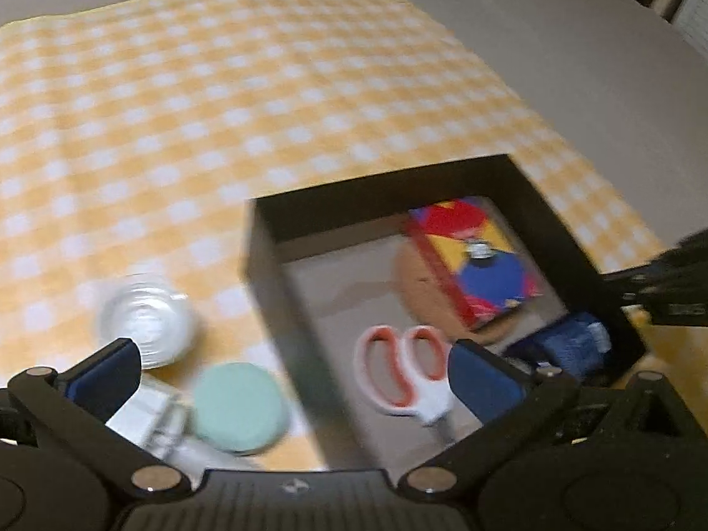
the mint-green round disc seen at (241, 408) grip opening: 1.9 in.
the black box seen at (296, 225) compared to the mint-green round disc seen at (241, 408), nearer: The mint-green round disc.
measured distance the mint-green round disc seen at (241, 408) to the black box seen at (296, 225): 4.4 in.
